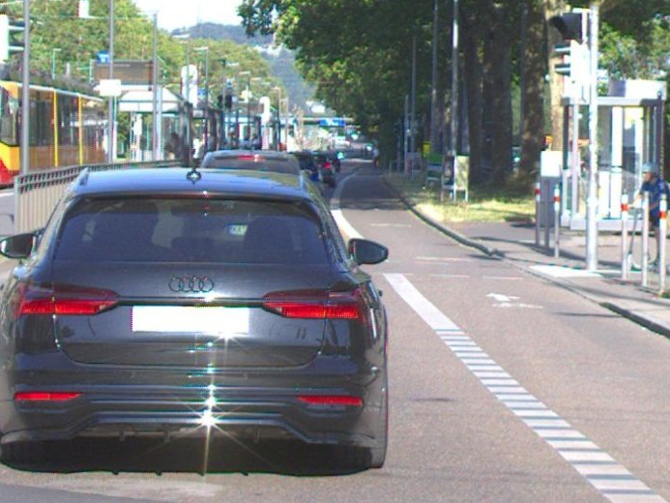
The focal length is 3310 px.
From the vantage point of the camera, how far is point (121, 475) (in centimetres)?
1551

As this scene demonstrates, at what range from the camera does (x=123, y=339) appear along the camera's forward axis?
14.3 metres

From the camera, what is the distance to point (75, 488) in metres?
14.8

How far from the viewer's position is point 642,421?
64.5 feet

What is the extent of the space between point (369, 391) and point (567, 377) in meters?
9.21

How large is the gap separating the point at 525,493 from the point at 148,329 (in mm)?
2067

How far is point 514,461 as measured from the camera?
55.3ft

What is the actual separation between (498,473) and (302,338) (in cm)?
189

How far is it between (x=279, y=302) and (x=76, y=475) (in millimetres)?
1513

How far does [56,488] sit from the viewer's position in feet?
48.5

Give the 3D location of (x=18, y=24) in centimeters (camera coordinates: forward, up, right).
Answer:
(4390, 299, -419)

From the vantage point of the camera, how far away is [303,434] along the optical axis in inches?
569

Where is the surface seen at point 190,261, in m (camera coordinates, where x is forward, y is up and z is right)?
(14.53, -0.05, -0.63)

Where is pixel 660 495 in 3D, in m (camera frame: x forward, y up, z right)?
(15.02, -1.10, 1.47)

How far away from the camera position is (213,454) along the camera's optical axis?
15.1 metres

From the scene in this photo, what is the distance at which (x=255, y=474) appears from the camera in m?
15.6
